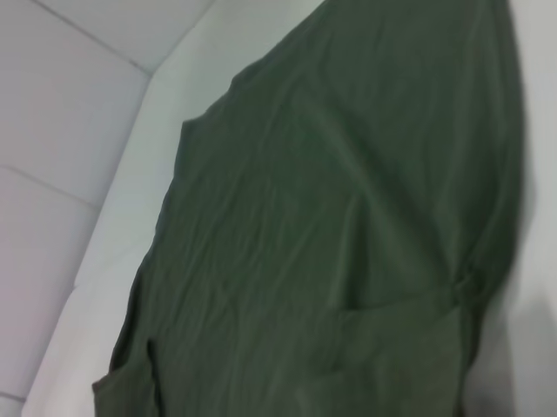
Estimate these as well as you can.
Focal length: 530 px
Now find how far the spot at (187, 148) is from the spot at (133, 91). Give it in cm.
55.0 centimeters

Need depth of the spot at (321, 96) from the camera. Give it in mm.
499 millimeters

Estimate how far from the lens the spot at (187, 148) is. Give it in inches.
30.5 inches

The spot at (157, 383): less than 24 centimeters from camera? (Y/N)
N

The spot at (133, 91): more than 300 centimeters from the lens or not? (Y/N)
N

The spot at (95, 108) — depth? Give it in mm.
1167 millimeters

